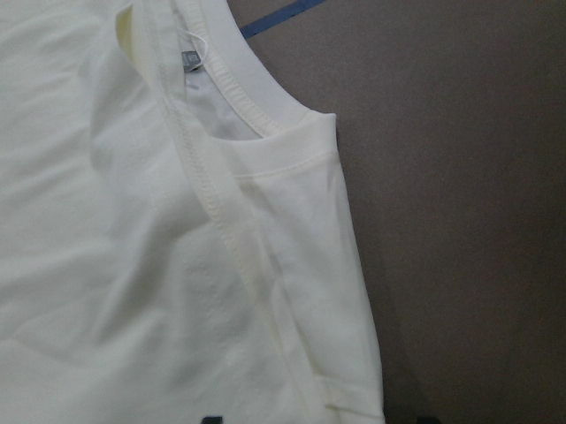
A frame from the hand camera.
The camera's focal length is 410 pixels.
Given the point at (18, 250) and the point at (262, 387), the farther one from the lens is the point at (18, 250).
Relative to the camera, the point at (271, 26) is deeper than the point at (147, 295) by 2.2 inches.
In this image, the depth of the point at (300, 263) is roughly 7.1 inches.
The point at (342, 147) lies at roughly 8.0 inches from the camera.
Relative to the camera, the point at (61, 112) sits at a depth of 9.5 inches.
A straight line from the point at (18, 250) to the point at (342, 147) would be 6.8 inches long.
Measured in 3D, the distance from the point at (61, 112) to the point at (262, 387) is 7.7 inches.
